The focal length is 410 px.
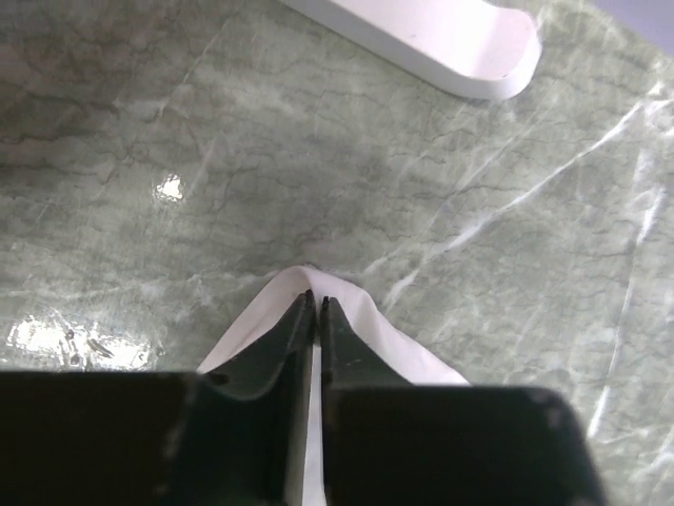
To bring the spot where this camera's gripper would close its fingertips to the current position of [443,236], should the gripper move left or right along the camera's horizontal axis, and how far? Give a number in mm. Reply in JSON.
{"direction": "right", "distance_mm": 54}

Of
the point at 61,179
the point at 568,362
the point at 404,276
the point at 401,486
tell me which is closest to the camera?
the point at 401,486

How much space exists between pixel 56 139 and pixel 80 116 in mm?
11

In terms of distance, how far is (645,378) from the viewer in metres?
0.230

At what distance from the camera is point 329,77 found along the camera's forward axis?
16.1 cm

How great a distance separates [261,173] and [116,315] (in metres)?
0.077

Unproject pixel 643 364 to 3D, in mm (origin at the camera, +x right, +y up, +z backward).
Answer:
(173, -61, -228)

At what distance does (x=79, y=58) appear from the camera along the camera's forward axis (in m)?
0.139

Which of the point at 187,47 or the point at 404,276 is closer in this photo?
the point at 187,47

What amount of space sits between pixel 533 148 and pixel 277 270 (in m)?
0.130

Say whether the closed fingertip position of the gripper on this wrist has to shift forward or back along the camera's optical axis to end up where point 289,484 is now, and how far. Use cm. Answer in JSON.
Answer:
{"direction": "back", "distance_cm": 7.6}

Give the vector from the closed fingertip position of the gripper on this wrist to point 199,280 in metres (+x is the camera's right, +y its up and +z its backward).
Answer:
(-0.047, 0.008, -0.010)

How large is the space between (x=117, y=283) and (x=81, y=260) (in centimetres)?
1.4

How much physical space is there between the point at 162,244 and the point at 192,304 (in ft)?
0.084

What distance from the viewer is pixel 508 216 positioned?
0.191m

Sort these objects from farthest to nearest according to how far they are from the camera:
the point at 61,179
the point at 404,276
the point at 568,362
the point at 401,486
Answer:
the point at 568,362
the point at 404,276
the point at 61,179
the point at 401,486

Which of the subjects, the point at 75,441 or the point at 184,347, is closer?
the point at 75,441

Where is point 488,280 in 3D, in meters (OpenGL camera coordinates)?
(0.072, -0.012, -0.193)

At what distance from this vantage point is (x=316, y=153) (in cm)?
16.4

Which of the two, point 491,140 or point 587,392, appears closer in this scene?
point 491,140

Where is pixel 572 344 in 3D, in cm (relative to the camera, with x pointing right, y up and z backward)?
(12.3, -4.6, -21.2)

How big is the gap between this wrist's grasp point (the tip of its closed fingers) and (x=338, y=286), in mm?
25

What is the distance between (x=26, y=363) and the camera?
0.485 ft

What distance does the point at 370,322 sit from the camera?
0.588ft

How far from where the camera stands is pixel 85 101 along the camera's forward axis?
141 mm

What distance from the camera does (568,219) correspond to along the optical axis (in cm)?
20.0

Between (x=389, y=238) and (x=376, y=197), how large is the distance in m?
0.018
